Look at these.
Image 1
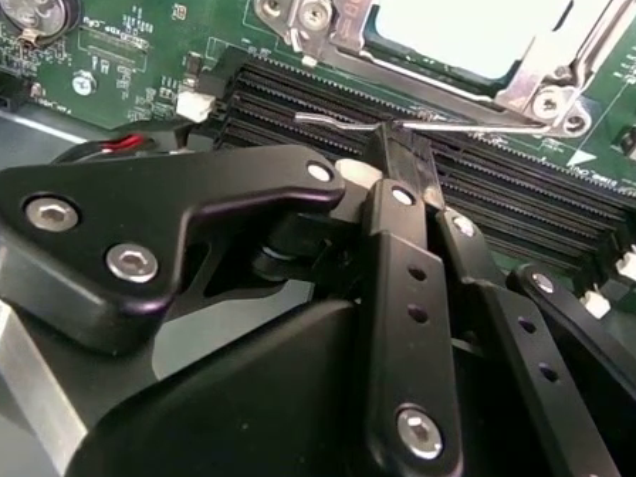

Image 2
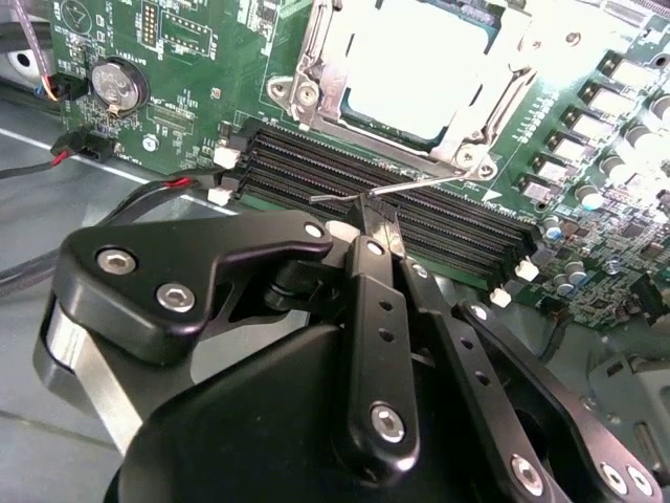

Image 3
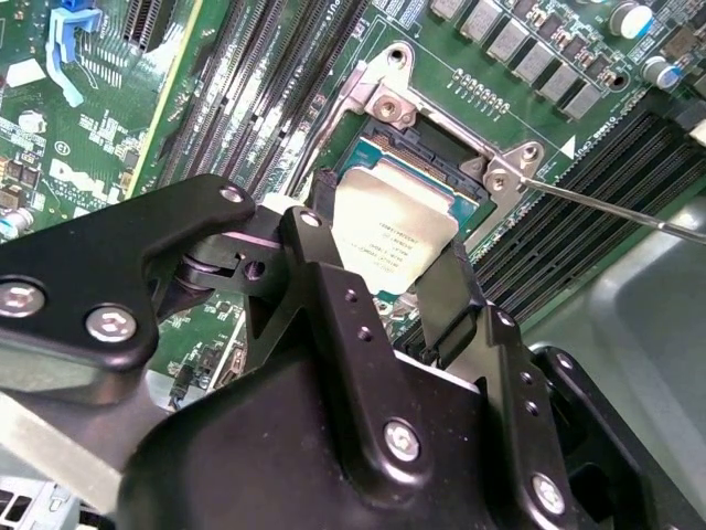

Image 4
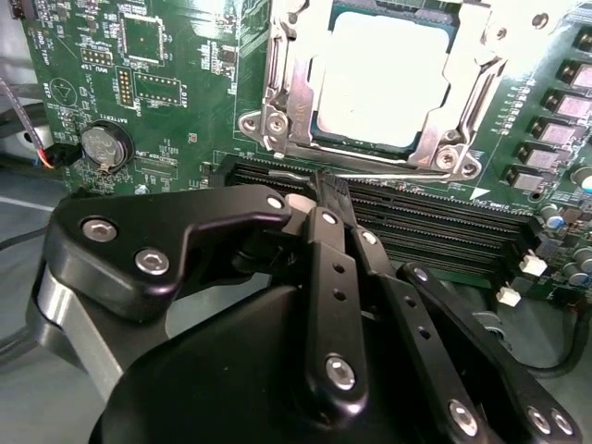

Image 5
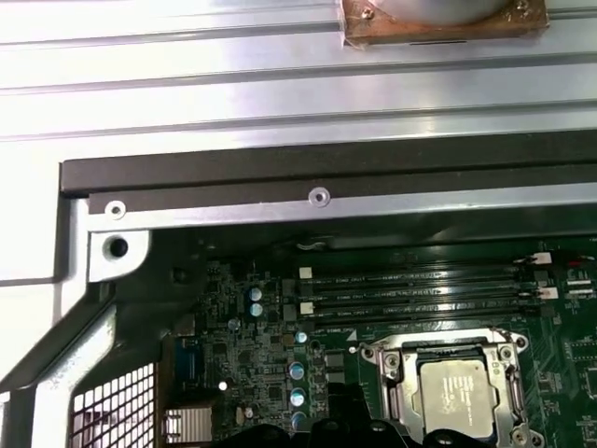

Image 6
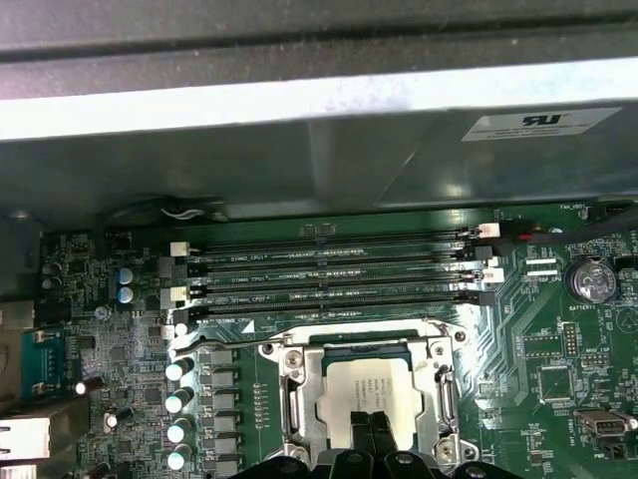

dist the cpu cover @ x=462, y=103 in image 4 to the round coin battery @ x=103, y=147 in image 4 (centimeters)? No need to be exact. About 15 cm.
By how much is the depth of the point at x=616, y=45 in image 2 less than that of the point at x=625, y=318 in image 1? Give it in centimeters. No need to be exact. 7 cm.
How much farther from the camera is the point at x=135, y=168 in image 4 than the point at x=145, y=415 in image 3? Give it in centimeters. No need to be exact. 12 cm.
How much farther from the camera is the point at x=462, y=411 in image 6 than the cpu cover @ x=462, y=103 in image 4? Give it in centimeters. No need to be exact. 6 cm.
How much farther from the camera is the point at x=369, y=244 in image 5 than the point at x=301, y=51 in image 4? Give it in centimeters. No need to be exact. 10 cm.
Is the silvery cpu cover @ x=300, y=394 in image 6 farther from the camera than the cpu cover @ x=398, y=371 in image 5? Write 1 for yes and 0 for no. 0
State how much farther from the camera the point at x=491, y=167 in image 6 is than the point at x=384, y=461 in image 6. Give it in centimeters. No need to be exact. About 3 cm.
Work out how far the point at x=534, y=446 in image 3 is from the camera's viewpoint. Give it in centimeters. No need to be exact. About 8 cm.
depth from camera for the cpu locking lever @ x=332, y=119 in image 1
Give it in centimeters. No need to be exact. About 17 cm.
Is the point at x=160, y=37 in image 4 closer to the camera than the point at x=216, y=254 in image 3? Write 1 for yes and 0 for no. 0
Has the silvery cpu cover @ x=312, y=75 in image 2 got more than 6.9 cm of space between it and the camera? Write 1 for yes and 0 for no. 1
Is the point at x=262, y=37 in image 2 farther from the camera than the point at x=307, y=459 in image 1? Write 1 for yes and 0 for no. 1
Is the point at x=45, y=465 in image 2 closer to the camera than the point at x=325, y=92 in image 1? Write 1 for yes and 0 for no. 1
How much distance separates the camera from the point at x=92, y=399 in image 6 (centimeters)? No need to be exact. About 19 cm.
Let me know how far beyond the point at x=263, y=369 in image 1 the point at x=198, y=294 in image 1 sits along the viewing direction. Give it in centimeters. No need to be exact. About 3 cm.
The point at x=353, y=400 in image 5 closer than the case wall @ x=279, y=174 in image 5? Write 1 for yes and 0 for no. 0
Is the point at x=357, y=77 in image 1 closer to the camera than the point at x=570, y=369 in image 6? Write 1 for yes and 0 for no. 1
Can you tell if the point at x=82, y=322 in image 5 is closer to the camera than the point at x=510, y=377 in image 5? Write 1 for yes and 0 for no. 1
